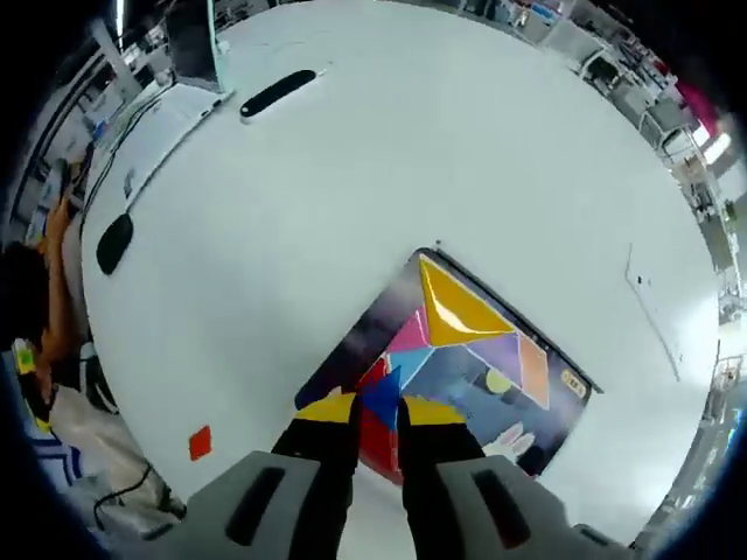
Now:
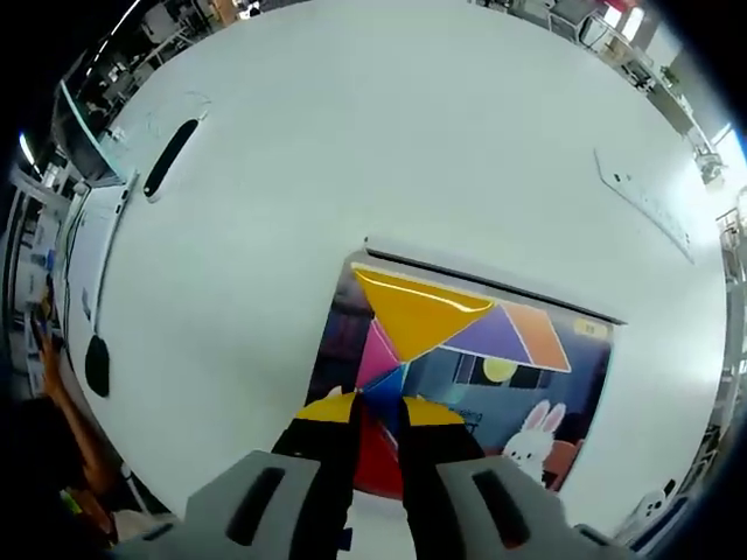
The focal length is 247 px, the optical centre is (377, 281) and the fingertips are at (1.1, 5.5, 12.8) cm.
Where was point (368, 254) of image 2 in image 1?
[436, 254]
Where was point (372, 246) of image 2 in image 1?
[443, 249]
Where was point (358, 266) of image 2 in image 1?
[426, 260]
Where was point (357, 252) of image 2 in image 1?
[427, 249]
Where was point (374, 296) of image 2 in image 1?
[430, 286]
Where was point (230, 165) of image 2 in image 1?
[334, 128]
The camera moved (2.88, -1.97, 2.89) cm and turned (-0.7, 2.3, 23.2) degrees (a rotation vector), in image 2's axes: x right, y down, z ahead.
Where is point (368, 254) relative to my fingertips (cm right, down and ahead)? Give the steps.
Same point in image 1: (436, 254)
Lens distortion: small
Without the rotation = (436, 254) rotated by (0.7, -2.3, -23.2) degrees = (410, 232)
Parallax in x = 410 - 368 = 42 px
Pixels from centre = 410 - 377 = 33 px
Depth = (focal length × move right - pixels from centre × move ahead) / parallax = (247 × 2.88 - 33 × 2.89) / 42 = (711.36 - 95.37) / 42 = 615.99 / 42 = 14.7 cm
Right of the camera = (x - centre x) × depth / focal length = (368 - 377) × 14.7 / 247 = -0.5 cm
Down from the camera = (y - centre y) × depth / focal length = (254 - 281) × 14.7 / 247 = -1.6 cm
Offset = (right, down, depth) - fingertips = (-0.5, -1.6, 14.7) - (1.1, 5.5, 12.8) = (-1.6, -7.1, 1.9) cm
Between the fingers? no
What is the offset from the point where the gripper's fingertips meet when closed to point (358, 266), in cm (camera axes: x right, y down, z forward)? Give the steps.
Same point in image 1: (426, 260)
Lens distortion: small
Without the rotation = (426, 260) rotated by (0.7, -2.3, -23.2) degrees = (403, 242)
Parallax in x = 403 - 358 = 45 px
Pixels from centre = 403 - 377 = 26 px
Depth = (focal length × move right - pixels from centre × move ahead) / parallax = (247 × 2.88 - 26 × 2.89) / 45 = (711.36 - 75.14) / 45 = 636.22 / 45 = 14.1 cm
Right of the camera = (x - centre x) × depth / focal length = (358 - 377) × 14.1 / 247 = -1.1 cm
Down from the camera = (y - centre y) × depth / focal length = (266 - 281) × 14.1 / 247 = -0.9 cm
Offset = (right, down, depth) - fingertips = (-1.1, -0.9, 14.1) - (1.1, 5.5, 12.8) = (-2.2, -6.4, 1.3) cm
Between the fingers? no
